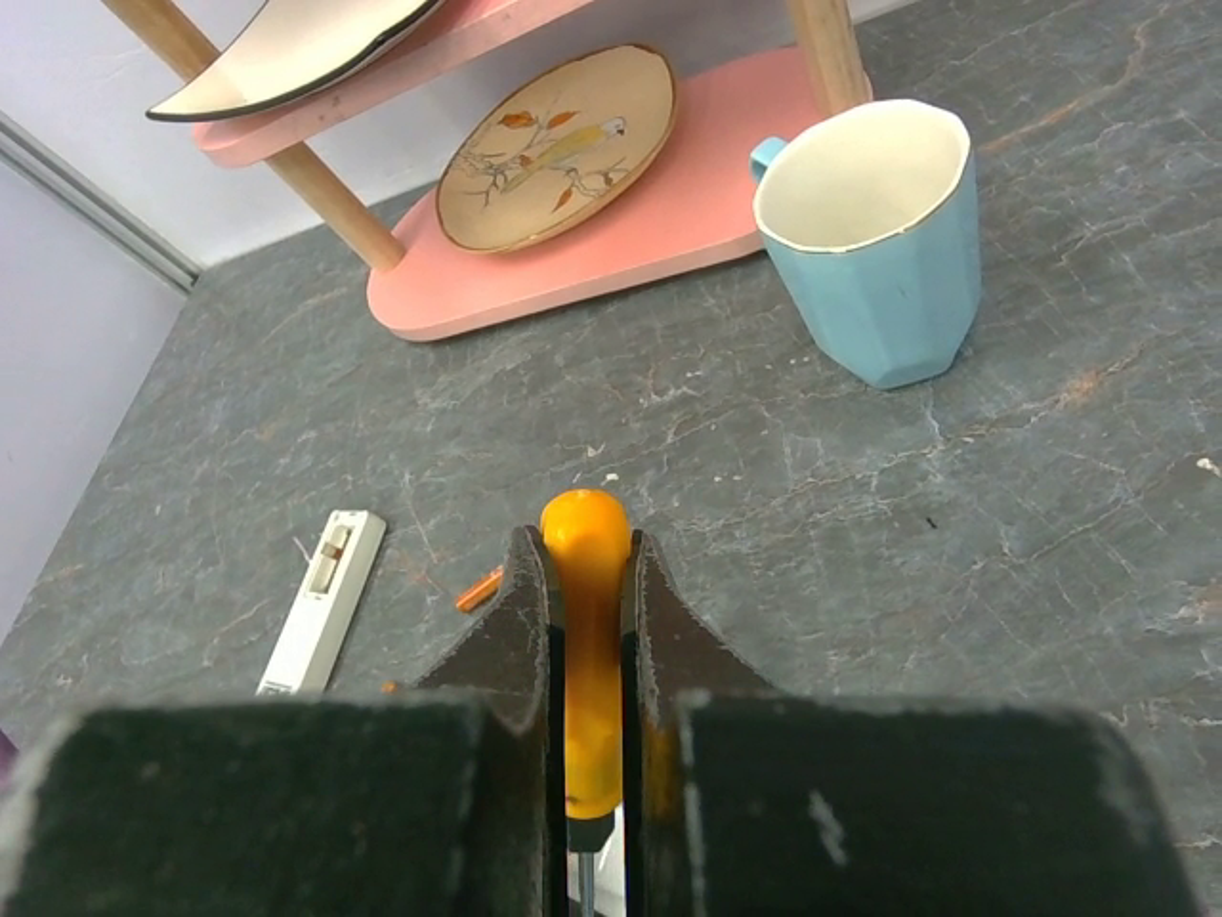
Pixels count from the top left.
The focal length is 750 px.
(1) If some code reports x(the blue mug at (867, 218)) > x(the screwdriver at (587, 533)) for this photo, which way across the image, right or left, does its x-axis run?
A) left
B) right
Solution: B)
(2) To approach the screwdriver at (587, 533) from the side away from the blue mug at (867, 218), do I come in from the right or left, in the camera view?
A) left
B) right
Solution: A)
